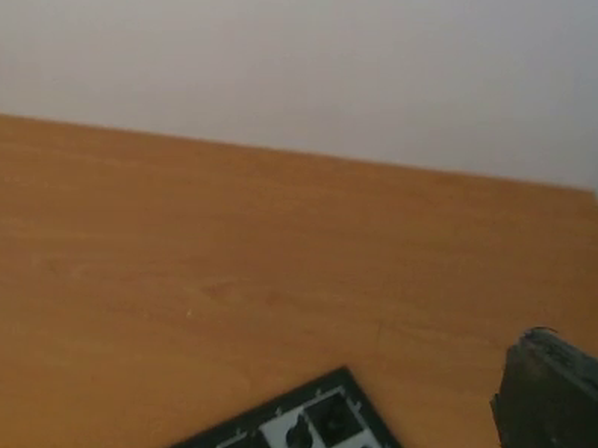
1. Estimate the distance from the fingertips to the black pawn at x=299, y=439. Round it. Don't use digits.
thirteen inches
